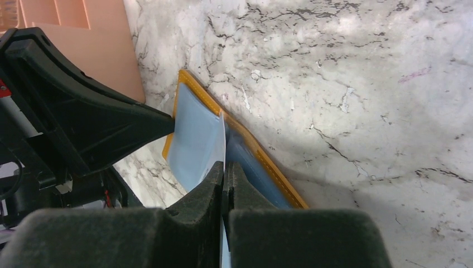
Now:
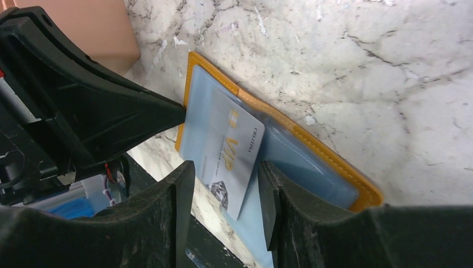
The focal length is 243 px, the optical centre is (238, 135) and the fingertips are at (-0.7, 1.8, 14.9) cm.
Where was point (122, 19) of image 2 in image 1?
[132, 69]
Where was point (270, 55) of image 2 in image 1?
[253, 129]
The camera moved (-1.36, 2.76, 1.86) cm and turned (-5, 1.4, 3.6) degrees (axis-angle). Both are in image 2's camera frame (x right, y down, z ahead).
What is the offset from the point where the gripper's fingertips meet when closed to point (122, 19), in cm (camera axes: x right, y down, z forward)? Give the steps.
Same point in image 1: (132, 69)
Lens distortion: small
Corrected for the turn = (132, 69) rotated by (5, -1.4, -3.6) degrees = (117, 52)
Parallax in y = 52 − 19 = 33 px
Pixels from centre = 52 − 135 = -83 px
Depth = (focal length × move down − pixels from centre × move ahead) ÷ parallax = (243 × 2.76 − (-83) × 1.86) ÷ 33 = (670.68 − (-154.38)) ÷ 33 = 825.06 ÷ 33 = 25.0 cm
Right of the camera ≈ -12.1 cm
Down from the camera ≈ -12.1 cm
From the fingertips = (right, down, depth) − fingertips = (-12.1, -12.1, 25.0) − (-0.7, 1.8, 14.9) = (-11.4, -13.9, 10.1) cm
Between the fingers? no
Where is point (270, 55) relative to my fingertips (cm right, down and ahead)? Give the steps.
Same point in image 1: (253, 129)
Lens distortion: small
Corrected for the turn = (253, 129) rotated by (5, -1.4, -3.6) degrees = (246, 107)
Parallax in y = 107 − 55 = 52 px
Pixels from centre = 107 − 135 = -28 px
Depth = (focal length × move down − pixels from centre × move ahead) ÷ parallax = (243 × 2.76 − (-28) × 1.86) ÷ 52 = (670.68 − (-52.08)) ÷ 52 = 722.76 ÷ 52 = 13.9 cm
Right of the camera = (x − centre x) × depth ÷ focal length = (270 − 238) × 13.9 ÷ 243 = 1.8 cm
Down from the camera = (y − centre y) × depth ÷ focal length = (55 − 135) × 13.9 ÷ 243 = -4.6 cm
From the fingertips = (right, down, depth) − fingertips = (1.8, -4.6, 13.9) − (-0.7, 1.8, 14.9) = (2.5, -6.4, -1.0) cm
Between the fingers? no
